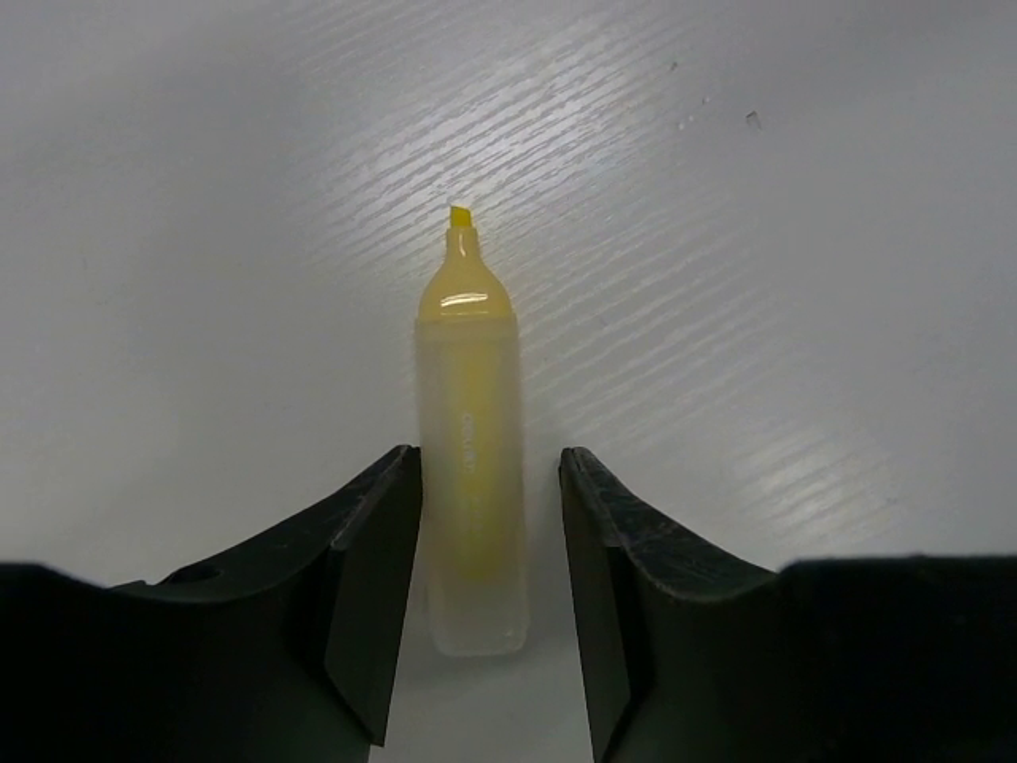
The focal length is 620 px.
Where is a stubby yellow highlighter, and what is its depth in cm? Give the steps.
Position in the image: (467, 333)
Opposite edges: (462, 208), (478, 653)
Apparent size = sqrt((478 - 462)^2 + (653 - 208)^2) = 445 px
Real size: about 10.7 cm
Distance = focal length * real size / apparent size = 620 * 10.7 / 445 = 14.9 cm
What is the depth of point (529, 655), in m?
0.153
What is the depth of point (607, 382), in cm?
15.1
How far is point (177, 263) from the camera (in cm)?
14.7
